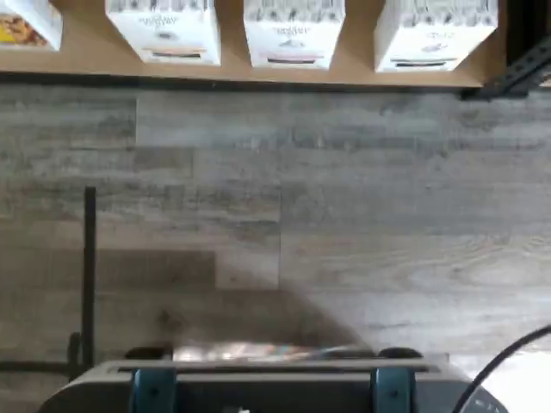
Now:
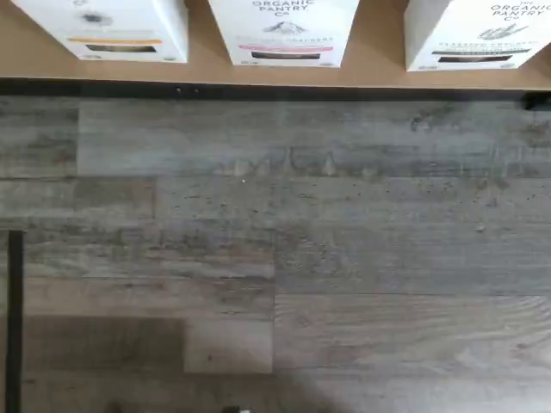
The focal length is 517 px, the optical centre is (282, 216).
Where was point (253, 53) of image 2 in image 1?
[269, 59]
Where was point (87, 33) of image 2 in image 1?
[158, 45]
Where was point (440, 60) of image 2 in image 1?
[397, 65]
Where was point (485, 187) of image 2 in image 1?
[431, 156]
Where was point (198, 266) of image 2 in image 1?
[224, 213]
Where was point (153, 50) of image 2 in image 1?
[198, 56]
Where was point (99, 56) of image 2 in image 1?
[159, 60]
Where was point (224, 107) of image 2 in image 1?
[243, 98]
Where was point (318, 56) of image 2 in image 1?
[313, 61]
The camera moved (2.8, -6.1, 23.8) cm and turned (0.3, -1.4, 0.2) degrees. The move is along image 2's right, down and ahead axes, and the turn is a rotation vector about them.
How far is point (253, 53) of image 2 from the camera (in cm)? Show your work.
Same point in image 1: (269, 59)
Lens distortion: small
Corrected for the turn = (269, 59) rotated by (-0.3, 1.4, -0.2) degrees = (281, 62)
Parallax in x = 281 − 253 = 28 px
Pixels from centre = 281 − 282 = -1 px
Depth = (focal length × move right − pixels from centre × move ahead) / parallax = (517 × 2.8 − (-1) × 23.8) / 28 = (1447.6 − (-23.8)) / 28 = 1471.4 / 28 = 52.6 cm
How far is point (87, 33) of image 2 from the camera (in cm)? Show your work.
Same point in image 1: (158, 45)
Lens distortion: small
Corrected for the turn = (158, 45) rotated by (-0.3, 1.4, -0.2) degrees = (171, 49)
Parallax in x = 171 − 87 = 84 px
Pixels from centre = 171 − 282 = -111 px
Depth = (focal length × move right − pixels from centre × move ahead) / parallax = (517 × 2.8 − (-111) × 23.8) / 84 = (1447.6 − (-2641.8)) / 84 = 4089.4 / 84 = 48.7 cm
